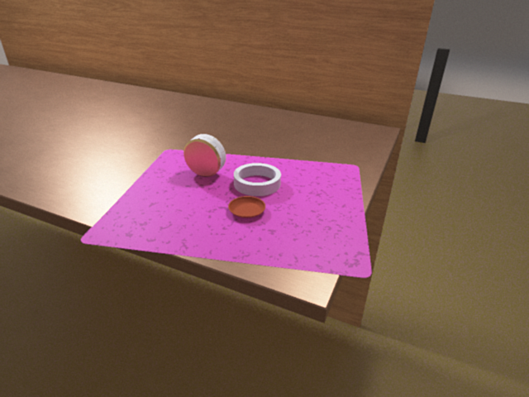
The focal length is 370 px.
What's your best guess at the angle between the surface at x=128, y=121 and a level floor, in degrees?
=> 0
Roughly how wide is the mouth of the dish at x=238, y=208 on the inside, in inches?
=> 2.5
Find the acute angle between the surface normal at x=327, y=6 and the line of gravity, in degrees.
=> 90
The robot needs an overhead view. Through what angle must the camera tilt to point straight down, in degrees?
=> 58
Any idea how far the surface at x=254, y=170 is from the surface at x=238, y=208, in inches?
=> 5.3
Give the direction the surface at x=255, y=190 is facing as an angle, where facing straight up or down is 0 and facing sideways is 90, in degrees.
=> 90
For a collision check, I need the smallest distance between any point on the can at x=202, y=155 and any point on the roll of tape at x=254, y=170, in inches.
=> 1.2
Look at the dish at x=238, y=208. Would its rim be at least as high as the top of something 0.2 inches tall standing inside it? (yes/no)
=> yes
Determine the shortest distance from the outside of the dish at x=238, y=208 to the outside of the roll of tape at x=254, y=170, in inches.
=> 0.8
